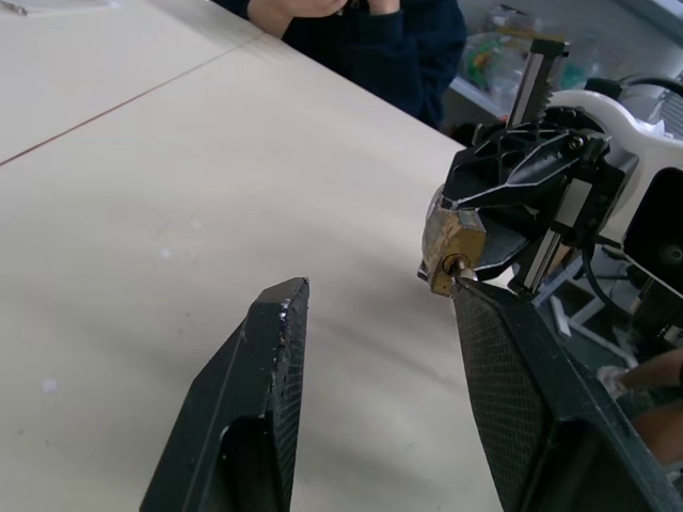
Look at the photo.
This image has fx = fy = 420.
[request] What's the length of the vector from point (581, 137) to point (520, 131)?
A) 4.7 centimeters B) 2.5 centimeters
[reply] B
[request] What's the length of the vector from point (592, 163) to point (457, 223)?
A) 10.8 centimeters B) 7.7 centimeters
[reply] B
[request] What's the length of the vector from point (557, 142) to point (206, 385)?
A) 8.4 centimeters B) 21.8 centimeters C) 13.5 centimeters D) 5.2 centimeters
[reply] C
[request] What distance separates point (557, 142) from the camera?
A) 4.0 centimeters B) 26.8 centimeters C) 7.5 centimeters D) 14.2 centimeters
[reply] D
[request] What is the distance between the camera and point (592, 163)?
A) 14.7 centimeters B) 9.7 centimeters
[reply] A
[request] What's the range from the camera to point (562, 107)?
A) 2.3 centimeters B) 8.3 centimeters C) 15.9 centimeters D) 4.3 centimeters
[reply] C
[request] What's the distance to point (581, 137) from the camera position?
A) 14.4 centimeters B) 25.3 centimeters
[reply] A
